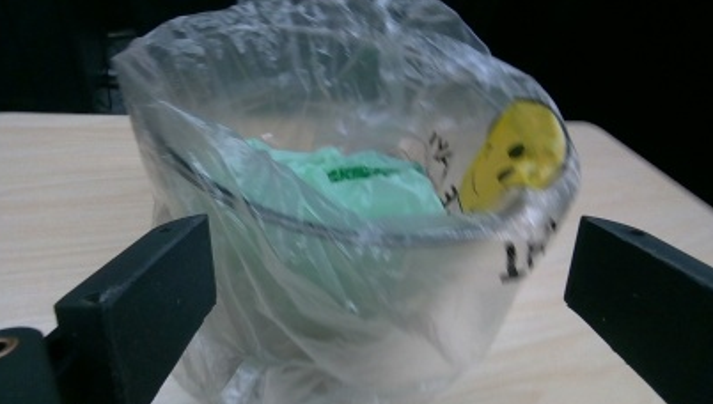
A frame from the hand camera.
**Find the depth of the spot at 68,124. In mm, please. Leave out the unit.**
360

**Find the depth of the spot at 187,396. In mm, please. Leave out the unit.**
212

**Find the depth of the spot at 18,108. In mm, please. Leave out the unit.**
1220

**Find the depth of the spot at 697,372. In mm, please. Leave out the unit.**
65

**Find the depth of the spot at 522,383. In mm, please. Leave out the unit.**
265

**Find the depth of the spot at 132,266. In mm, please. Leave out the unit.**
65

